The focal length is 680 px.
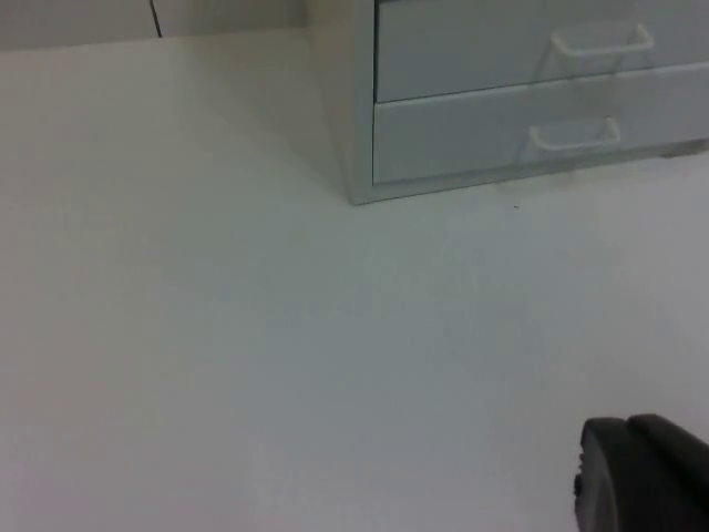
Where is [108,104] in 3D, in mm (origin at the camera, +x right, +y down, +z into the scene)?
(-236, -163, 644)

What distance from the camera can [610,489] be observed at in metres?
0.099

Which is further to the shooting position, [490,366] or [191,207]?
[191,207]

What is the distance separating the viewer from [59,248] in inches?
20.68

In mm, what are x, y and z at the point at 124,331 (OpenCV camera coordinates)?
(-162, 37, 474)

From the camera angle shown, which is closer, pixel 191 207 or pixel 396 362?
pixel 396 362

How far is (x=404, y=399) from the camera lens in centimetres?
43.9

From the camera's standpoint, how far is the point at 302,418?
16.94 inches

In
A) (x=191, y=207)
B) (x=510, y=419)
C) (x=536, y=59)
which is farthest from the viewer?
(x=191, y=207)

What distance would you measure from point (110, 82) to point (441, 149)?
34.9 centimetres

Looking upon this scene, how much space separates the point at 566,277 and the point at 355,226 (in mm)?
166

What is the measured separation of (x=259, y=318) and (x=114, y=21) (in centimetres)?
40.2

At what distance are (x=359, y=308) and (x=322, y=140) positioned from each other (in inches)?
7.66

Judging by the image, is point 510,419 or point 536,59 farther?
point 536,59

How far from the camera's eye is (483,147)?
537 mm

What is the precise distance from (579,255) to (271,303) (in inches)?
9.26

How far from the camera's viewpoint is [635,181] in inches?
22.64

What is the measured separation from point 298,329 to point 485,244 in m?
0.162

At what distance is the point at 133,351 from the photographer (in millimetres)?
464

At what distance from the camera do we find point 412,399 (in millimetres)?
439

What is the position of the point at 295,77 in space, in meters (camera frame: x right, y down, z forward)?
(-0.063, -0.199, 0.676)

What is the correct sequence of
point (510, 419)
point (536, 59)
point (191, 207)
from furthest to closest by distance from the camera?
point (191, 207) → point (536, 59) → point (510, 419)

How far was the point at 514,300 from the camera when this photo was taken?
0.490m
